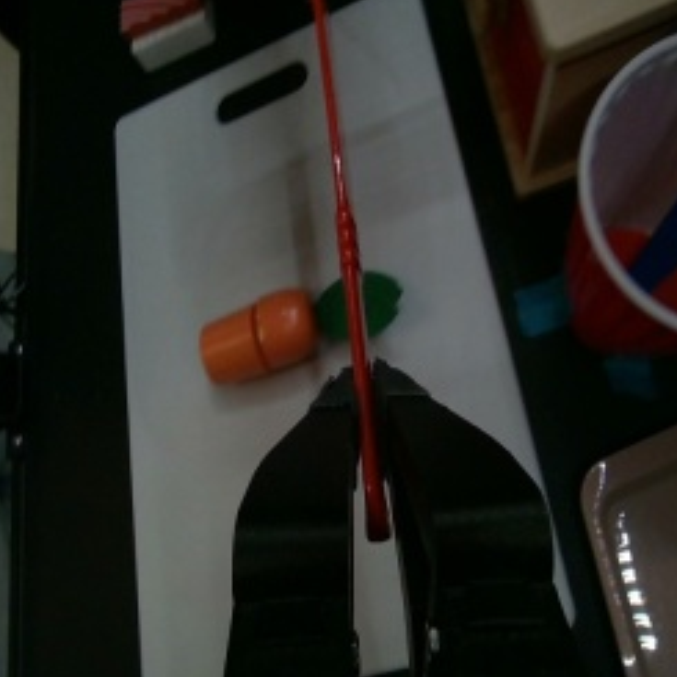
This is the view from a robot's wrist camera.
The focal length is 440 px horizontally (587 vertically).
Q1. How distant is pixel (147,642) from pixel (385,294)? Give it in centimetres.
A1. 22.4 centimetres.

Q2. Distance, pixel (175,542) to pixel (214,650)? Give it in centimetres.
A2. 5.7 centimetres.

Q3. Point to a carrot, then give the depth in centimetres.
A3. (266,335), 26.3 centimetres

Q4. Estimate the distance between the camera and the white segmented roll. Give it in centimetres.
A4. This image doesn't seem to have a white segmented roll in it.

